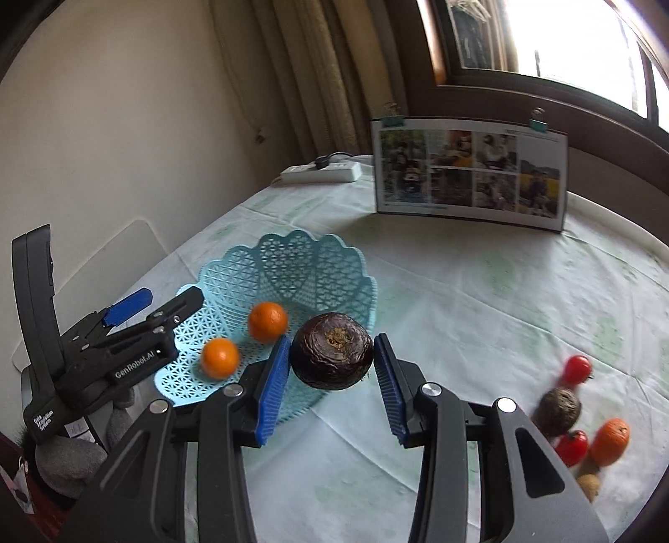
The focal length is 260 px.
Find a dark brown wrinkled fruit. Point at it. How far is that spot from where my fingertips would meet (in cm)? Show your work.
Where the fingertips would meet: at (334, 346), depth ~ 12.9 cm
Dark brown wrinkled fruit: at (330, 349), depth ~ 11.5 cm
Forward = object depth - fingertip depth = 11.5 - 12.9 = -1.4 cm
Right of the fingertips ~ -0.2 cm
Down from the fingertips ~ -0.3 cm
Total distance = sqrt(forward**2 + right**2 + down**2) = sqrt((-1.4)**2 + (-0.2)**2 + (-0.3)**2) = 1.4 cm
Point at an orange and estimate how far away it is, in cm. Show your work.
Pixel: (268, 319)
Edges: (267, 302), (267, 342)
Apparent size = 342 - 302 = 40 px
Physical size ~ 3.8 cm
Depth = focal length * physical size / apparent size = 260 * 3.8 / 40 = 24.7 cm
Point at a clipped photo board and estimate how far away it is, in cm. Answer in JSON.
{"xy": [479, 170], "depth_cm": 28.4}
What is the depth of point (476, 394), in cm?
16.0
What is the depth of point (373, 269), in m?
0.291
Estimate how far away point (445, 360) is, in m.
0.190
